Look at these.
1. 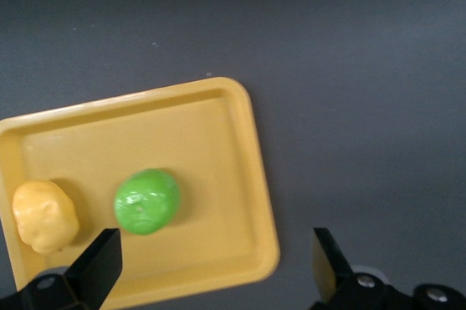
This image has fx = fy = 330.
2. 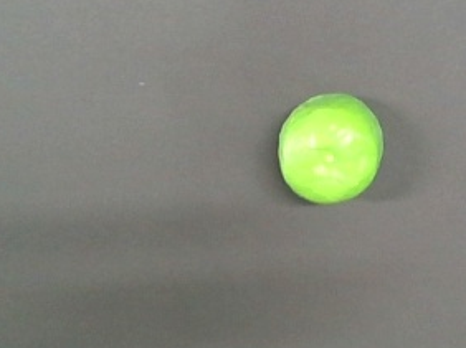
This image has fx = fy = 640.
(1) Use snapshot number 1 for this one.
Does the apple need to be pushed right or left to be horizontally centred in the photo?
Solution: Right.
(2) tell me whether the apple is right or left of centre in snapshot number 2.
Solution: Right.
